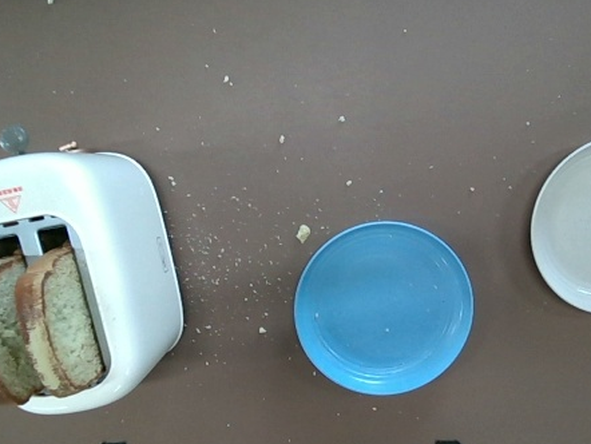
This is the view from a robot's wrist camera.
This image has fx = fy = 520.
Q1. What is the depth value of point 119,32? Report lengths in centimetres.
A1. 56.9 cm

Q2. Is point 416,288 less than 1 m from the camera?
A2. yep

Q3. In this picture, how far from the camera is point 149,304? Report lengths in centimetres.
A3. 48.3 cm

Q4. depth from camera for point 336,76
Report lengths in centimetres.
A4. 56.6 cm

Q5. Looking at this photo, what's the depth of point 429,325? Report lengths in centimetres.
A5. 58.0 cm

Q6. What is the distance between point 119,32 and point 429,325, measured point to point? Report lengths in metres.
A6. 0.466 m

